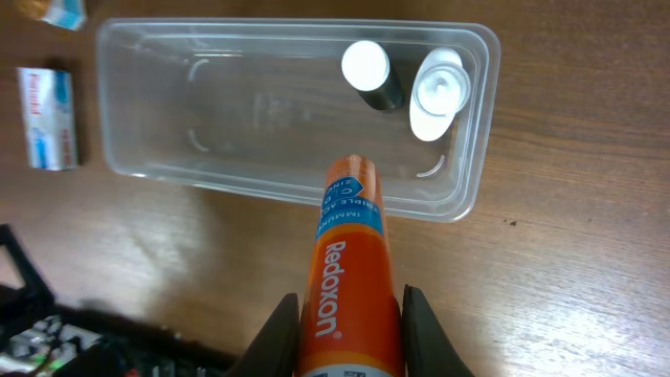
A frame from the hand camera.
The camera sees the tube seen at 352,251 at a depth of 3.5 in.
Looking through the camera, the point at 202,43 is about 12.4 in away.
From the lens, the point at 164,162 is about 16.4 in away.
